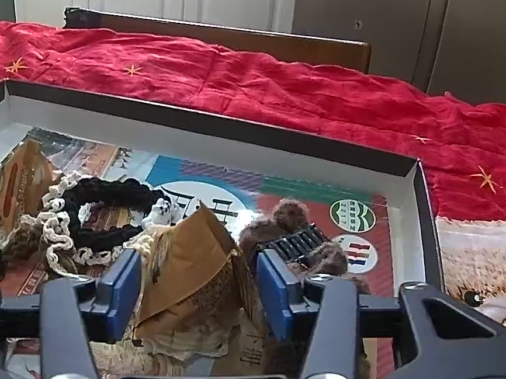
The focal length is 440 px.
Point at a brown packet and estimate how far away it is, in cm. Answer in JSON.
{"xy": [198, 276], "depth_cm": 15.5}
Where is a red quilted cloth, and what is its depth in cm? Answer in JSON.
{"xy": [494, 163], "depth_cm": 31.9}
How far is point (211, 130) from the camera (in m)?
0.29
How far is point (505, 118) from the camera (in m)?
0.39
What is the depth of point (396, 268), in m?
0.22
